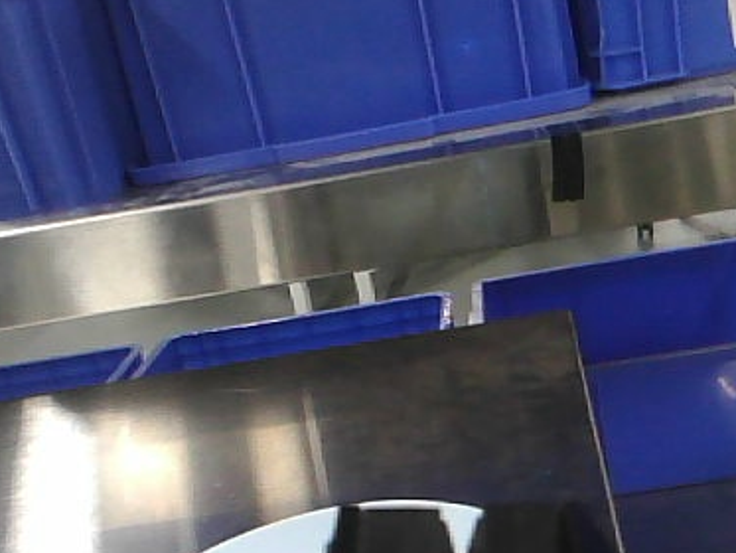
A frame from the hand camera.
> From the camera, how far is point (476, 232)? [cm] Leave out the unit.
58.9
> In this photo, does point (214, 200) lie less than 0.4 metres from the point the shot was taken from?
no
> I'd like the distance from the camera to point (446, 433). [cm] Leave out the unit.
47.8
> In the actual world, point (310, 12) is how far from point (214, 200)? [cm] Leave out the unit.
22.1
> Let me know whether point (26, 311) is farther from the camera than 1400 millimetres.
no
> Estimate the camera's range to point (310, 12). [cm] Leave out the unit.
75.6
